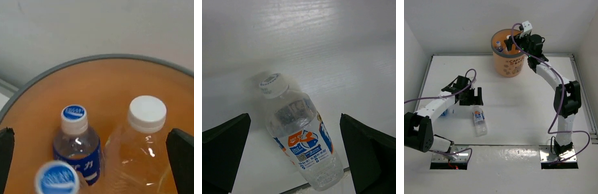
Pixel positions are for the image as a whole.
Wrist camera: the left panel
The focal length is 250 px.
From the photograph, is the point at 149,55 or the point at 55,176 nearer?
the point at 55,176

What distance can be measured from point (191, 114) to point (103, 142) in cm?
12.0

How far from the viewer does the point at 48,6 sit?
444 mm

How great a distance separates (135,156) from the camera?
0.29 metres

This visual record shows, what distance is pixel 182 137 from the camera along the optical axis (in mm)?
127

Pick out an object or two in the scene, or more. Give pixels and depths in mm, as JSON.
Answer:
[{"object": "bin", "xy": [16, 110], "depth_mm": 254}]

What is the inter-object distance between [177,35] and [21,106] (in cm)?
22.5

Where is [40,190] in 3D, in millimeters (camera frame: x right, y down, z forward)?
(-52, 86, 231)

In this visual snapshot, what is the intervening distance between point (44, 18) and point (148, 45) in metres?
0.21

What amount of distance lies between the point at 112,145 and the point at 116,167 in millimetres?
27

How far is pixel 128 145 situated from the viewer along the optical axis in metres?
0.29

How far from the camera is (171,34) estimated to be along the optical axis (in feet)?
1.14

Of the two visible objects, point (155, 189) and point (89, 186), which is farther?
point (89, 186)

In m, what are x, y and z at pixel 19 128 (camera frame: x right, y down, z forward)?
(-0.079, 0.032, 0.259)

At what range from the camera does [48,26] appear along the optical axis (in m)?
0.47

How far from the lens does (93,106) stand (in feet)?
1.09

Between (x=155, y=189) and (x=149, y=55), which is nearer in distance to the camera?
(x=155, y=189)

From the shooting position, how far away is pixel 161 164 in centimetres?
27.5
